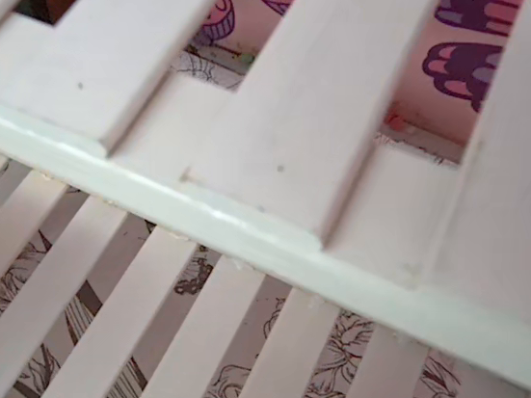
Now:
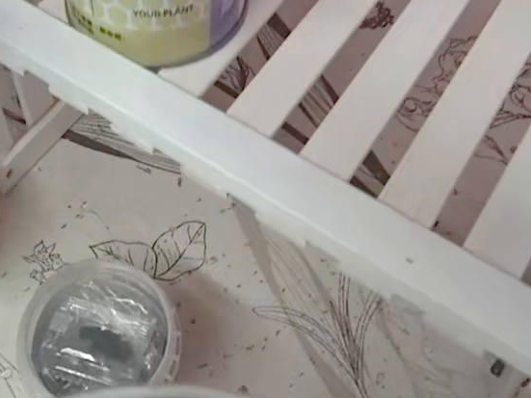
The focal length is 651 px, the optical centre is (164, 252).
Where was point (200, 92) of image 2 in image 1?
out of view
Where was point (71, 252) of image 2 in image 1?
out of view
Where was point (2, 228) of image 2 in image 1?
out of view
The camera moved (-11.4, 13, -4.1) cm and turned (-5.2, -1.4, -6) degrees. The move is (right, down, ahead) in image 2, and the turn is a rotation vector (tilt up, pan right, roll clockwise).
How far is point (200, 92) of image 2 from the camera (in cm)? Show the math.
Same point in image 1: out of view, so can't triangulate
Depth by eye ≈ 24.6 cm
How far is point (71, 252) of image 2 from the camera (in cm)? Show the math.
Same point in image 1: out of view, so can't triangulate
Depth by eye ≈ 36.7 cm
